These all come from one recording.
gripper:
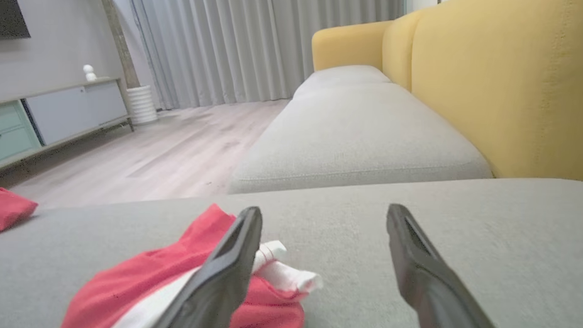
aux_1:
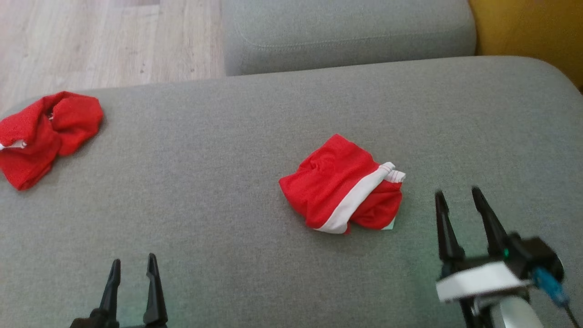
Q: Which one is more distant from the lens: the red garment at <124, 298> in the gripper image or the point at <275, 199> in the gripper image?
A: the point at <275, 199> in the gripper image
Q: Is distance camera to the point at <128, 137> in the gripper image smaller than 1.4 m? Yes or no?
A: no
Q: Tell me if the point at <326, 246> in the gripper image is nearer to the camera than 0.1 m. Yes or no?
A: no
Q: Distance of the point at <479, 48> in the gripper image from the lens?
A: 0.691 m
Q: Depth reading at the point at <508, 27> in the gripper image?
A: 0.568 m
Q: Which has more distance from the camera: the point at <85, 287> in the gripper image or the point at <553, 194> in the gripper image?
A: the point at <553, 194> in the gripper image
